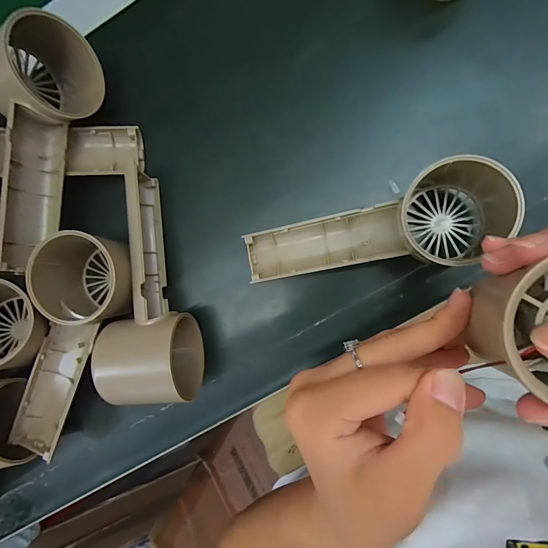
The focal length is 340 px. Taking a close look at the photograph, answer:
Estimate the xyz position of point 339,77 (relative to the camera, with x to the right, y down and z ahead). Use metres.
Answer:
(0.050, -0.147, 0.262)

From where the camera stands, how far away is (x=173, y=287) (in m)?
0.25

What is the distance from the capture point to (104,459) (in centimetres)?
25.4

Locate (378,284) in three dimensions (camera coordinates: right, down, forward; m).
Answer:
(0.074, 0.008, 0.239)

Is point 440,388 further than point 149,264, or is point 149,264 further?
point 149,264

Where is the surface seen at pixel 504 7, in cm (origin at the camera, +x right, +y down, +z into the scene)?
(15.4, -17.7, 23.4)

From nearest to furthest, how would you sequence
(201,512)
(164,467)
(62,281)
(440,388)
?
(440,388)
(62,281)
(201,512)
(164,467)

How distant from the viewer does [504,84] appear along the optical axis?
0.24 metres

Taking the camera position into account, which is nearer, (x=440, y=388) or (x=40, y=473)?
(x=440, y=388)

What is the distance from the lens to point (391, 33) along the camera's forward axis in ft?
0.83

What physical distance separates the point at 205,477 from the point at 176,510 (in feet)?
0.30

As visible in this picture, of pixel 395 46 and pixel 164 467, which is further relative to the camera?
pixel 164 467

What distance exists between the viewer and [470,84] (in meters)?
0.24

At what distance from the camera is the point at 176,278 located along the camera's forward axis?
249mm

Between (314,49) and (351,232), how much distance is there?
0.15 meters

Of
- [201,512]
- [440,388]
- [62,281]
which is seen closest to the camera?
[440,388]

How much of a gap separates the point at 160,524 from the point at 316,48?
545 mm

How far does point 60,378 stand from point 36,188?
133 millimetres

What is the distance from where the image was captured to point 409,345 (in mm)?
150

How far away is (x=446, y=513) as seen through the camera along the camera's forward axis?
8.20 inches

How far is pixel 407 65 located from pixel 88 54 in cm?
22.2

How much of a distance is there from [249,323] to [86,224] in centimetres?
13.9

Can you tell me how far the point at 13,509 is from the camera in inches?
10.26
